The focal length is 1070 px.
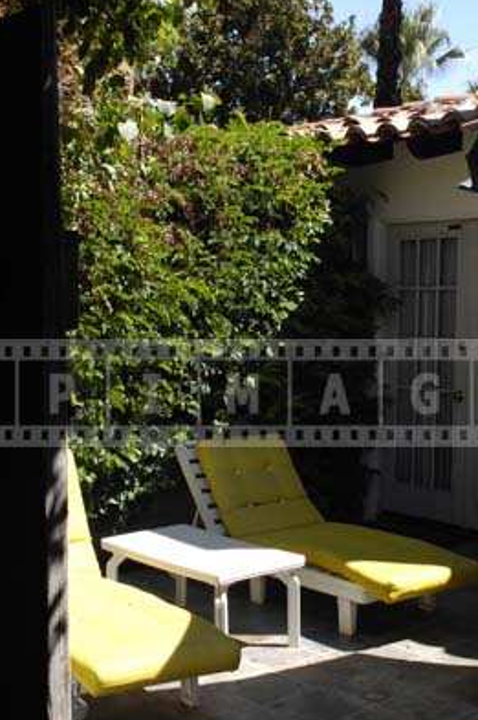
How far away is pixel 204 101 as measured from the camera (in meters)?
5.17

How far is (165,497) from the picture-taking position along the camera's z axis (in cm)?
904

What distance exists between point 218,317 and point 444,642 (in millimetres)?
3061

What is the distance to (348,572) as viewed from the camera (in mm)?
6967

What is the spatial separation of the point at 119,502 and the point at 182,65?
1569 cm

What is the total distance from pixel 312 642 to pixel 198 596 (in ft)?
4.28

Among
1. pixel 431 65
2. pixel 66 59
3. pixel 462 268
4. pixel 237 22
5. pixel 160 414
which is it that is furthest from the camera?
pixel 431 65

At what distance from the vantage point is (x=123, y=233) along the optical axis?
7.64 m

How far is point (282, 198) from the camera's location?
9.01 meters

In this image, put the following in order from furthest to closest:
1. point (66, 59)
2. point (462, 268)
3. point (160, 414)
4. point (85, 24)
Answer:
point (462, 268), point (160, 414), point (66, 59), point (85, 24)

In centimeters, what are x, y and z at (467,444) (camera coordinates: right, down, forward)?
(215, 79, 997)

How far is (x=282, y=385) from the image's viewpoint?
366 inches

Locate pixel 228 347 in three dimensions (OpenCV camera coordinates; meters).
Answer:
(-0.09, -0.10, 8.64)

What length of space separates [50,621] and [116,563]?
543 cm

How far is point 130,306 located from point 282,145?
2.21 meters

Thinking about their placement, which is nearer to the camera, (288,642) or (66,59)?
(66,59)

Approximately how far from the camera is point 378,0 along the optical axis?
57.4ft

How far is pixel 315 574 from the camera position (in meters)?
7.28

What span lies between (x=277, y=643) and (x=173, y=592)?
54.5 inches

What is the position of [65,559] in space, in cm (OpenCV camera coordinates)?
(-33, 38, 203)

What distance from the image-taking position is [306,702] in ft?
19.3

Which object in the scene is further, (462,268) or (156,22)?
(462,268)

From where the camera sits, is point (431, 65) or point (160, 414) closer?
point (160, 414)
